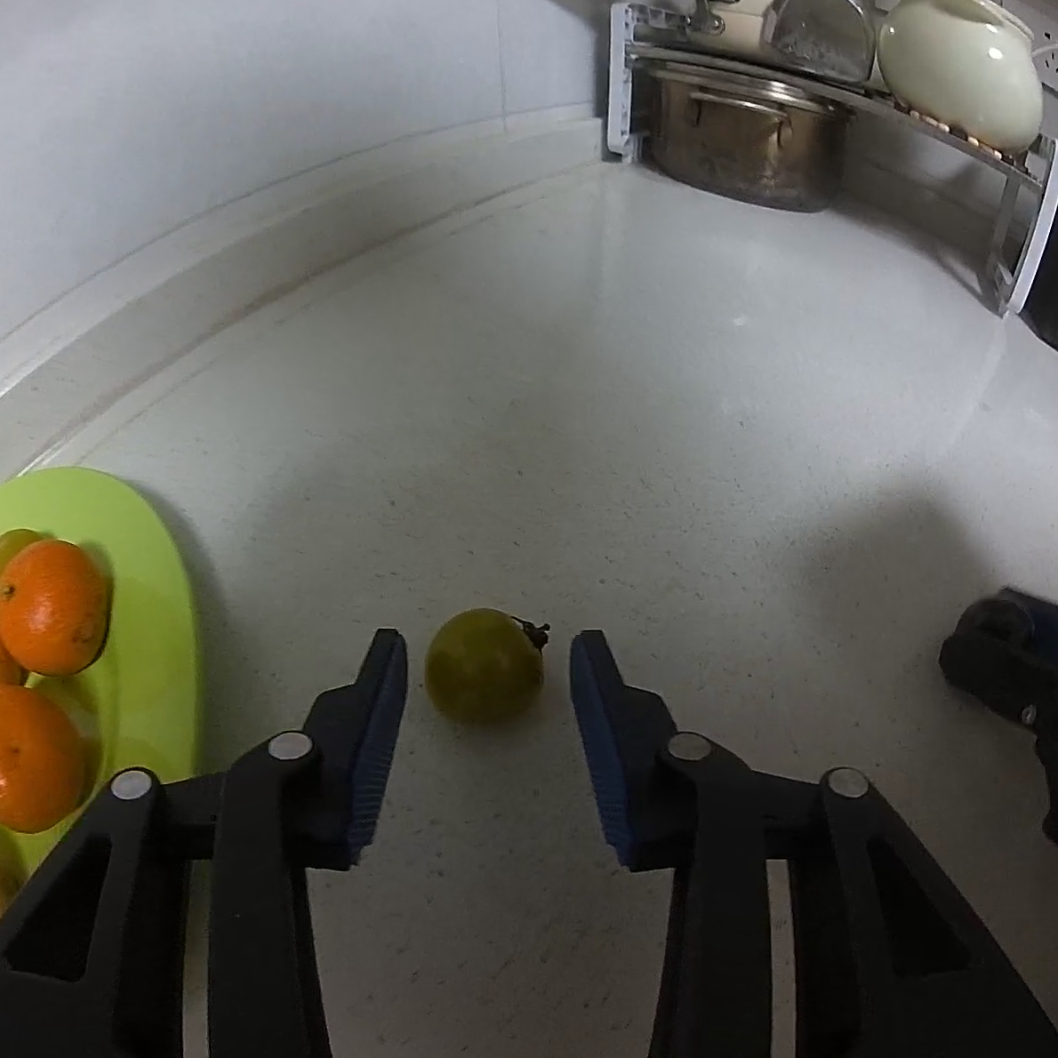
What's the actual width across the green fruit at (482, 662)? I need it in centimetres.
around 2.6 cm
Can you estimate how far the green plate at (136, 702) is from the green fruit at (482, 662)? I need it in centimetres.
around 9.6 cm
